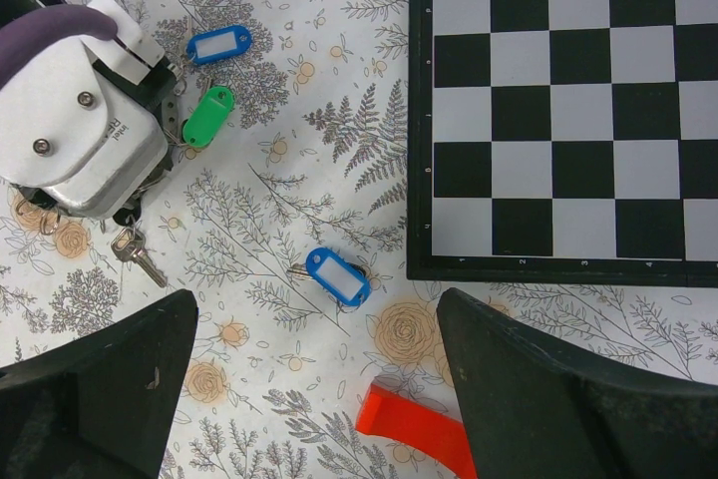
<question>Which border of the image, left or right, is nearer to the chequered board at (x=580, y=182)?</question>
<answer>right</answer>
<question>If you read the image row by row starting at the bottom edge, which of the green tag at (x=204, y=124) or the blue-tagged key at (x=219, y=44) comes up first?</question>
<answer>the green tag</answer>
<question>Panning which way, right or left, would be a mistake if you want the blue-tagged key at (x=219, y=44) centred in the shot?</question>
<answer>right</answer>
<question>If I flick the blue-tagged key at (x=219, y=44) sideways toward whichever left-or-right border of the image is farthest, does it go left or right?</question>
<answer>right</answer>
